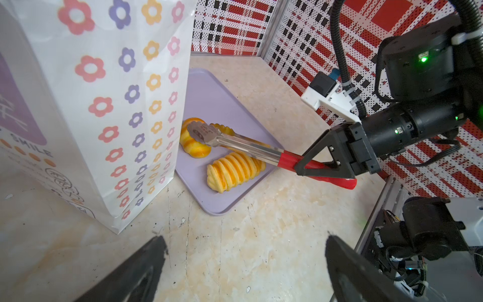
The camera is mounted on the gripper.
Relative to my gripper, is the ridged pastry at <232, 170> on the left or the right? left
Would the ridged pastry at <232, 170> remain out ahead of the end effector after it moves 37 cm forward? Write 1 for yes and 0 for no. 0
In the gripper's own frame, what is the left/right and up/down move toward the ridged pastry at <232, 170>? left: 2.1 cm; down: 8.8 cm
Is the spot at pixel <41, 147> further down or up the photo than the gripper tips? up
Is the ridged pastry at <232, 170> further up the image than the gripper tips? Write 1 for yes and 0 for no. 1
